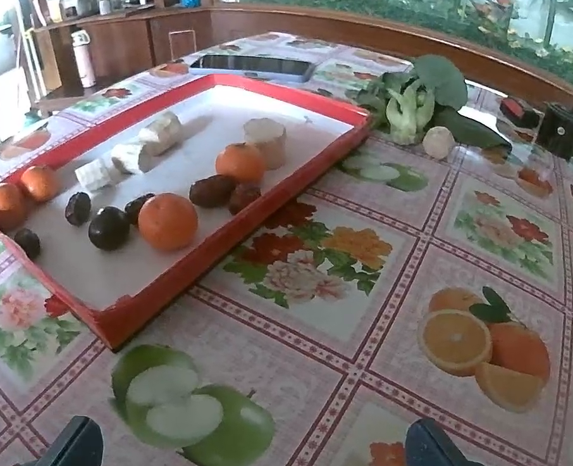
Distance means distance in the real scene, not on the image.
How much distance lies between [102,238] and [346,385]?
170mm

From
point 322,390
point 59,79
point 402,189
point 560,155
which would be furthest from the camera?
point 59,79

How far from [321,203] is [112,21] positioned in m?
1.560

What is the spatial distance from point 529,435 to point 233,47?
2.211 ft

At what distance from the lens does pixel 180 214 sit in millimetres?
225

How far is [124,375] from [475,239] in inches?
9.92

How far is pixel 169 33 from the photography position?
1378mm

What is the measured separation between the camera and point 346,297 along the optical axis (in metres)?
0.219

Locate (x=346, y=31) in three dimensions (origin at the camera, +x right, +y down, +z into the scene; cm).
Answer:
(21.6, -70.0, 120.2)

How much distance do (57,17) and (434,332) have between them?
2.047 m

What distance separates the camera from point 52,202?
0.277m

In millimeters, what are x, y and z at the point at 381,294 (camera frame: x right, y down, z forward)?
(56, 35, 223)

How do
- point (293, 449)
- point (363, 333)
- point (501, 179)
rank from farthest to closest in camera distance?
point (501, 179)
point (363, 333)
point (293, 449)

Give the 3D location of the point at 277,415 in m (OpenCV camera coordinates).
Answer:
(-0.003, 0.082, 0.163)

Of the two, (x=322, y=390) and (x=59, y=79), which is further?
(x=59, y=79)

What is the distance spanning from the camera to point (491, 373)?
7.24 inches

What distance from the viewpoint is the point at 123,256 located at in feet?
0.763

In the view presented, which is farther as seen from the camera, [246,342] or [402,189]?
[402,189]

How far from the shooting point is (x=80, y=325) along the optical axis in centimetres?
19.4

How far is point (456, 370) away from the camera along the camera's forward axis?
18.6cm

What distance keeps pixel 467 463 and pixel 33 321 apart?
23.1 cm

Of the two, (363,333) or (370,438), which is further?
(363,333)

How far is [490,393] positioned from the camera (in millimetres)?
175
